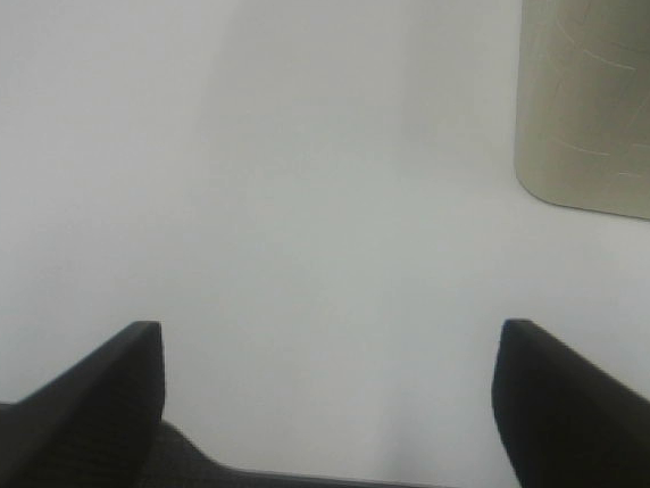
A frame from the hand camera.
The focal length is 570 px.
checking depth order, the surface at (215, 33) or the beige container at (607, 87) nearer the camera?
Options: the beige container at (607, 87) | the surface at (215, 33)
the beige container at (607, 87)

Of the surface at (369, 350) and the surface at (236, 143), which is a longer way from the camera?
Options: the surface at (369, 350) | the surface at (236, 143)
the surface at (236, 143)

Identify whichever of the surface at (636, 143) and the surface at (601, 244) lies farther from the camera.
Options: the surface at (601, 244) | the surface at (636, 143)
the surface at (601, 244)

Estimate depth: the surface at (535, 319).
Options: 22 cm | 35 cm
35 cm

From this vantage point, how far off is the surface at (526, 317)?
Options: 18 cm | 35 cm | 67 cm
35 cm

